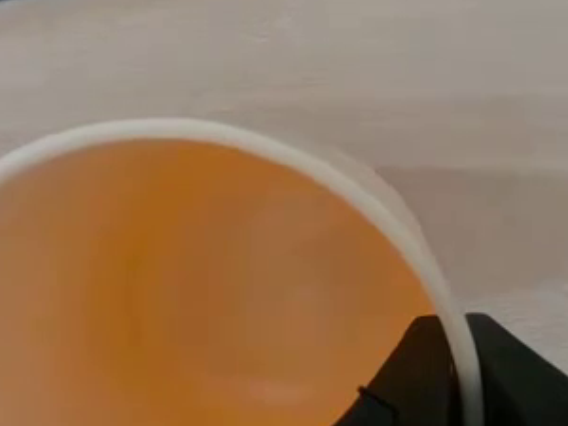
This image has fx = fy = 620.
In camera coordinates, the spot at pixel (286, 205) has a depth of 15.3 cm.
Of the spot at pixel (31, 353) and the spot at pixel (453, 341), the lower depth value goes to the spot at pixel (453, 341).
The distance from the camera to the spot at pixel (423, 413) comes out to 6.6 cm.
